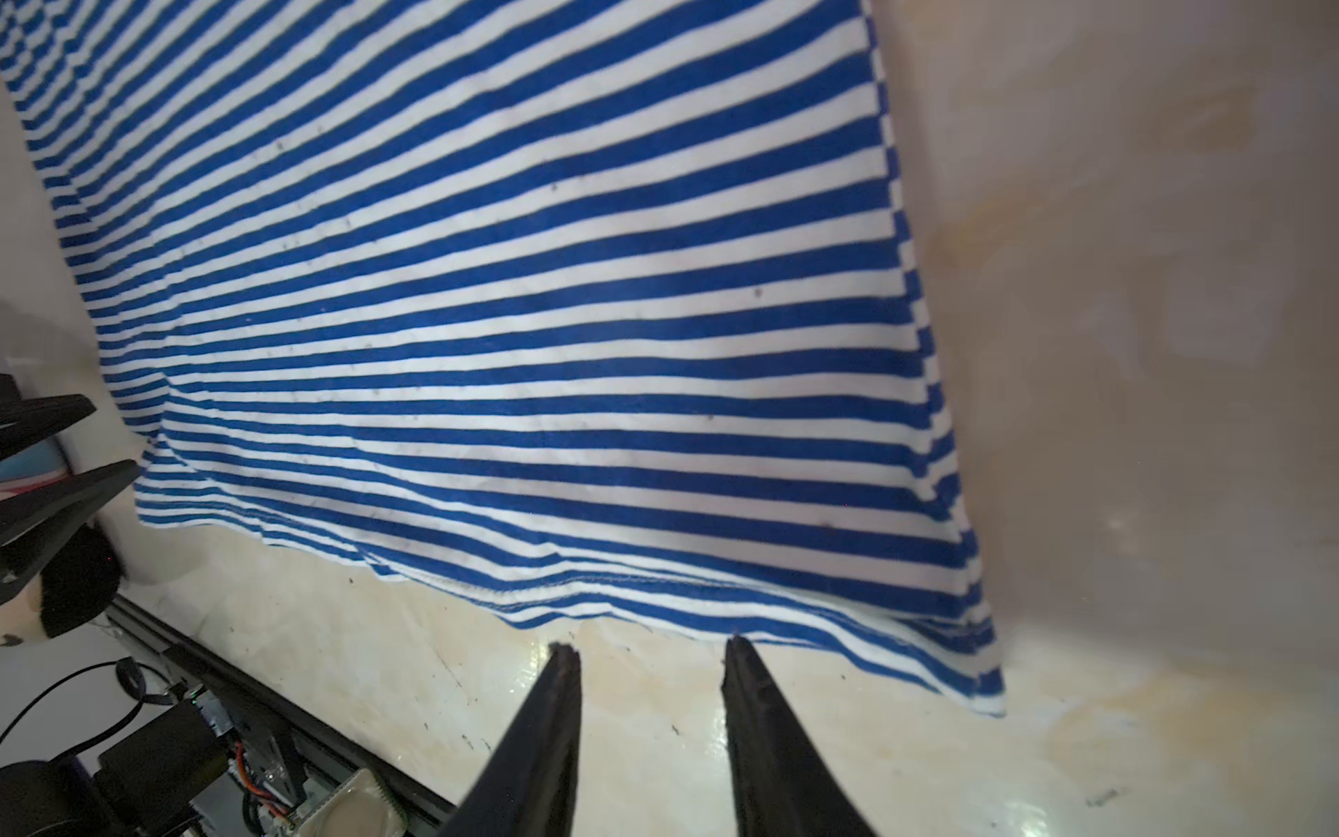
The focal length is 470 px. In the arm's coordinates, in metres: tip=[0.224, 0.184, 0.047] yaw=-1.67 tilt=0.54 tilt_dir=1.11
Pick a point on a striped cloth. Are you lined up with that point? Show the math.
Striped cloth: pixel (495, 266)
Going straight down, the gripper lands at: (703, 578)
Offset right in the image ≈ -0.052 m
Offset up in the image ≈ 0.071 m
Image right, in the arm's axes = (cos(yaw), sin(yaw)) = (cos(-1.67), sin(-1.67)) = (-0.099, -0.995)
Image up, in the arm's axes = (-sin(yaw), cos(yaw)) = (0.995, -0.099)
Move = offset right × image right + offset up × image up = -0.052 × (-0.099, -0.995) + 0.071 × (0.995, -0.099) = (0.076, 0.045) m
Target = tip + move = (0.224, 0.184) + (0.076, 0.045) = (0.300, 0.229) m
Length of the move = √(0.076² + 0.045²) = 0.088 m
Lined up (within 0.02 m)? 0.088 ≥ 0.02, so no
